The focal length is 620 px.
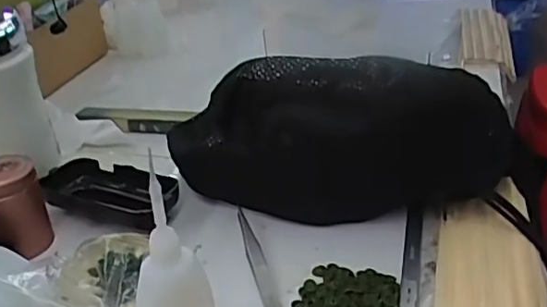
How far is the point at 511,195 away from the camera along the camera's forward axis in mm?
491

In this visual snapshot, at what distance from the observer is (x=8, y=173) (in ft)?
1.391

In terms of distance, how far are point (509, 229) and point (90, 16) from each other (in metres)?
0.560

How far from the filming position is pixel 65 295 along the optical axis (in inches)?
14.81

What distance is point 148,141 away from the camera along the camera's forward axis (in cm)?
58.9

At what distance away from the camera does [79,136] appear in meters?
0.588

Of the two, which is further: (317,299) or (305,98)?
(305,98)

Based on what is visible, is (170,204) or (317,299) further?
(170,204)

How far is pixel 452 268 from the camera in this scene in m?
0.394

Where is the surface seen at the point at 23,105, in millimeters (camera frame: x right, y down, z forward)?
(-198, -38, 489)

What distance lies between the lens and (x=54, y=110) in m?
0.627

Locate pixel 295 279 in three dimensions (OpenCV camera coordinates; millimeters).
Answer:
(14, 82, 405)

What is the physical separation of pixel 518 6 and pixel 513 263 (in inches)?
98.56

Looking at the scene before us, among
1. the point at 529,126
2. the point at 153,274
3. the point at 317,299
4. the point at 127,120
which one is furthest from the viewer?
the point at 529,126

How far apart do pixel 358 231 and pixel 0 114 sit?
0.287m

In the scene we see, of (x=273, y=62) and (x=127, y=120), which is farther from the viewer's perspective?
(x=127, y=120)

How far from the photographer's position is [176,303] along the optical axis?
1.103 ft

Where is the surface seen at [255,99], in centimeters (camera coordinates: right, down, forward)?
(-1.4, -4.2, 47.9)

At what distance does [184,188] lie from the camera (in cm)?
49.2

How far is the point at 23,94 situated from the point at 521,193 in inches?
15.66

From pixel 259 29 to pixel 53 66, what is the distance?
1.276 ft

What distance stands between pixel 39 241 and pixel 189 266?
0.539 feet

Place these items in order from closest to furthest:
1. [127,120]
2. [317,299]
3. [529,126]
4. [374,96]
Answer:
[317,299] → [374,96] → [127,120] → [529,126]
